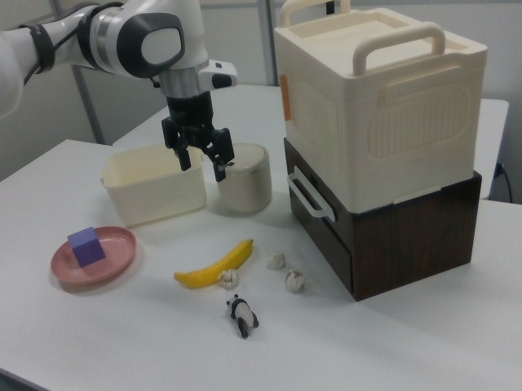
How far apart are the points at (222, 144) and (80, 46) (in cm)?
26.6
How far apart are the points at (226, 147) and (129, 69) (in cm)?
22.1
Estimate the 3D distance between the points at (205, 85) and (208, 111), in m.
0.05
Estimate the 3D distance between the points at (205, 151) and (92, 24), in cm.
27.3
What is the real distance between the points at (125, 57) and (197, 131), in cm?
20.9
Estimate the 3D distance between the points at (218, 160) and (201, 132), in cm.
5.8
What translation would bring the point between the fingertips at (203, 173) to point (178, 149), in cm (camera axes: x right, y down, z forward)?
-4.5, -4.5, -1.3
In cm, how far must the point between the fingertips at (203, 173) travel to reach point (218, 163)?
6.9
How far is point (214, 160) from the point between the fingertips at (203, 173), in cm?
7.0
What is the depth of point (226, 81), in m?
0.81
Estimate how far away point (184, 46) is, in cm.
75.6
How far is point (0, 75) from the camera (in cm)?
54.4
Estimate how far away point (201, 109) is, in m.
0.83
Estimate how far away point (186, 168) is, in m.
0.95
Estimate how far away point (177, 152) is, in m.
0.93
